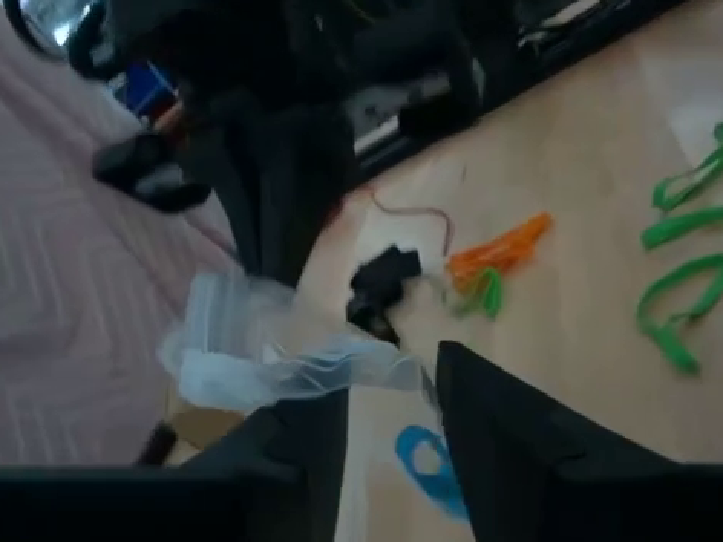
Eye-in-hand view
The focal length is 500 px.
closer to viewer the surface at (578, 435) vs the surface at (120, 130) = surface at (578, 435)
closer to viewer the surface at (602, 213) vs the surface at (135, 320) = surface at (602, 213)
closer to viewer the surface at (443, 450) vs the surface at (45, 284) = surface at (443, 450)
